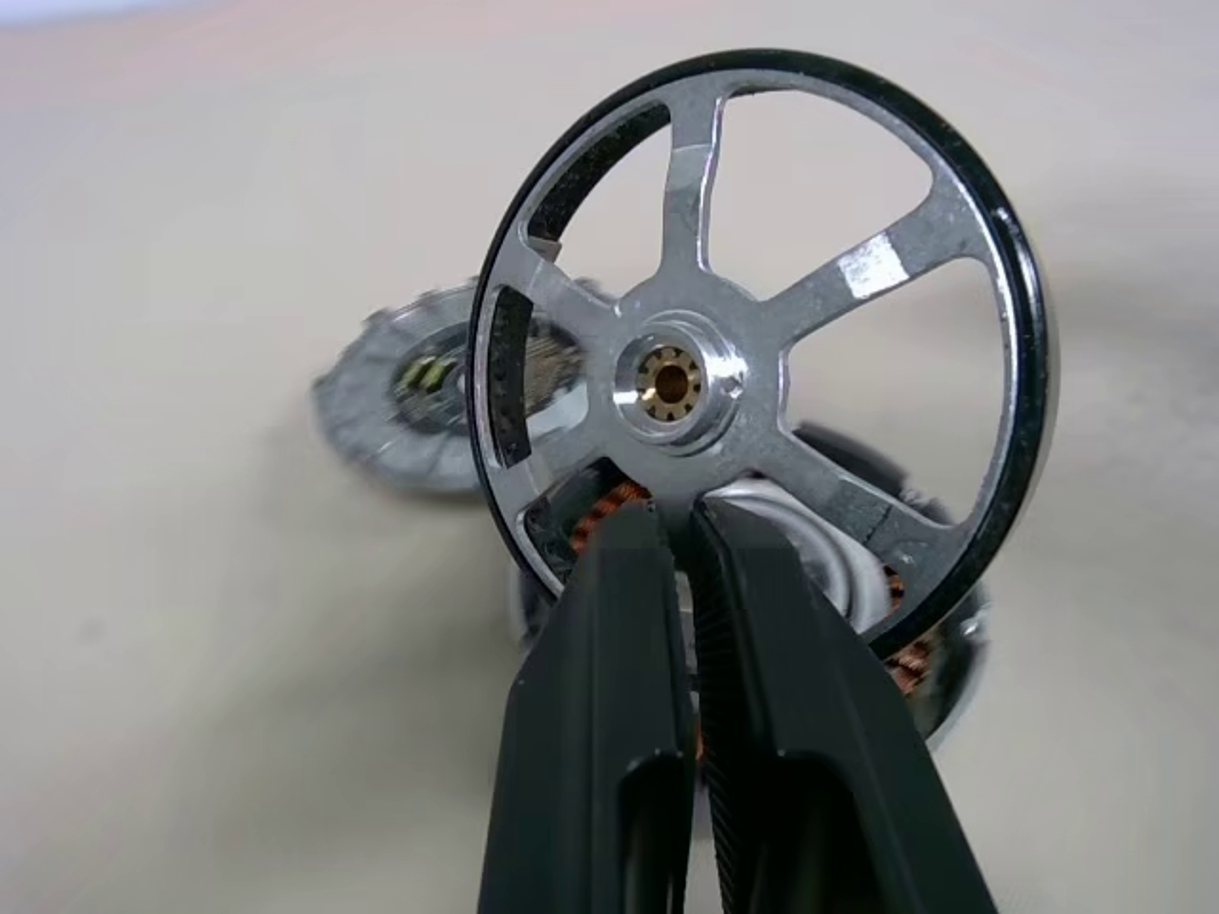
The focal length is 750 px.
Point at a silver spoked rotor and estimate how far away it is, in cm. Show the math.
Pixel: (682, 353)
Edges: (479, 287), (1054, 393)
Span in the image = √((1054 - 479)² + (393 - 287)²) = 585 px
Real span ≈ 7.8 cm
Depth = focal length × real span / span in the image = 750 × 7.8 / 585 = 10.0 cm
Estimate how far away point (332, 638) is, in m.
0.178
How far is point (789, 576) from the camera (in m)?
0.074
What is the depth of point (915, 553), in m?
0.086
